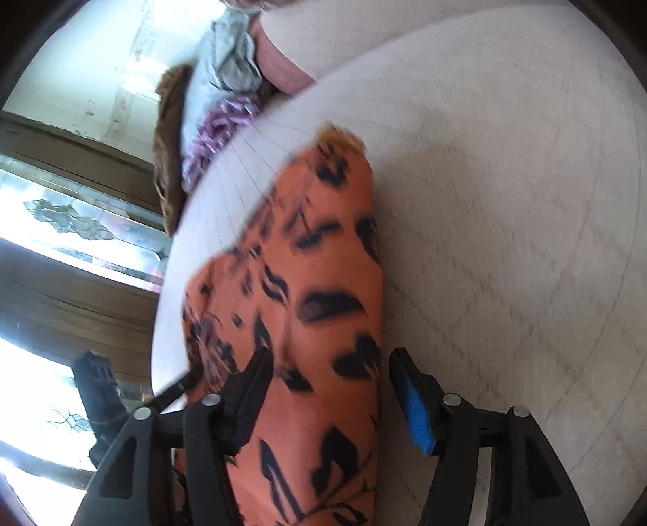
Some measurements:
Is the distance from the camera to the spot at x=423, y=349 greater than the distance to the spot at x=402, y=85? (yes/no)
=> no
Determine whether the spot at x=284, y=296 is positioned farther from the camera than the spot at x=157, y=169. (yes/no)
=> no
Tell me how far it is between the spot at x=157, y=169 and the spot at x=469, y=395. Use cm. A rough figure will do. Write numbers in words.
=> one hundred centimetres
How far is the spot at x=284, y=296 away from the spot at x=227, y=87 in cm? A rough figure will do. Write numbers in words.
=> sixty-one centimetres
